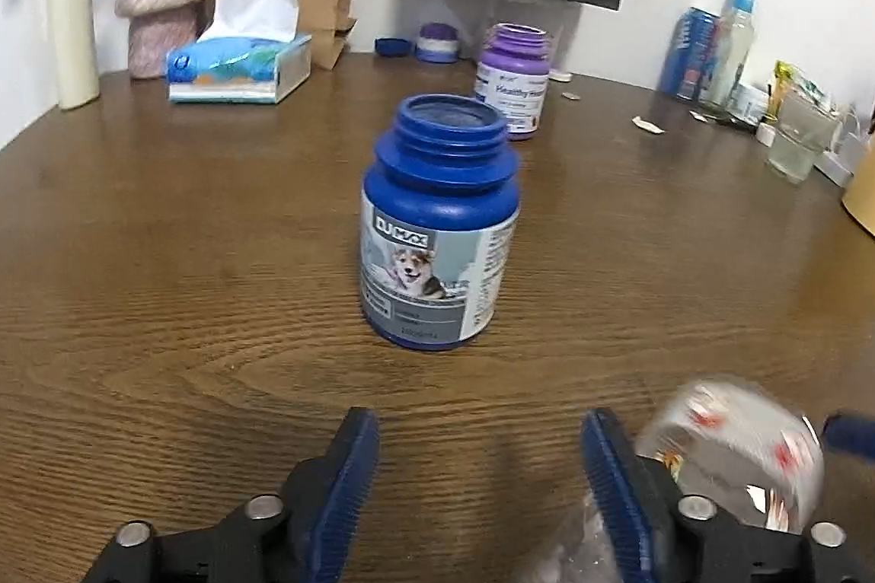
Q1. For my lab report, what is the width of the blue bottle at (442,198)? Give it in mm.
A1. 59 mm.

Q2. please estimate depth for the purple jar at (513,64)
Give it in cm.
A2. 35.5 cm.

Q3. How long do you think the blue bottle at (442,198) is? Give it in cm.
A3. 10.6 cm.

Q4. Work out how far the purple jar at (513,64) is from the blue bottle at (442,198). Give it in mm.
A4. 252 mm.

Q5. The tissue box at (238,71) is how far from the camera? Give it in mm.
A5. 372 mm.

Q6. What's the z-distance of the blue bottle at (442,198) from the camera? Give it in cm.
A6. 16.3 cm.

